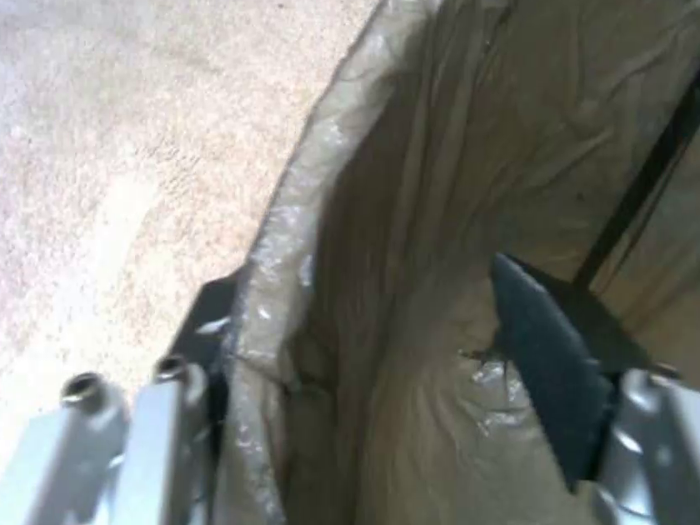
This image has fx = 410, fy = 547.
**Question:** Please report the distance between the lens and the surface at (144, 213). In cm, please. No need to be exact. Just the number.
**Answer:** 34

**Question:** is the surface at (134, 122) closer than 70 cm to the camera
Write 1 for yes and 0 for no.
**Answer:** 1

**Question:** In this picture, how far from the camera is the surface at (242, 81), in cm? No need to be exact. Just the number.
**Answer:** 39

**Question:** How far would I have to move to get from the surface at (144, 213) to the surface at (242, 81) in a straight line, in cm? No need to be exact. Just the number.
**Answer:** 13

**Question:** Tell me the distance from the viewpoint to the surface at (192, 0). In cm, please. No need to be exact. Just the number.
**Answer:** 42

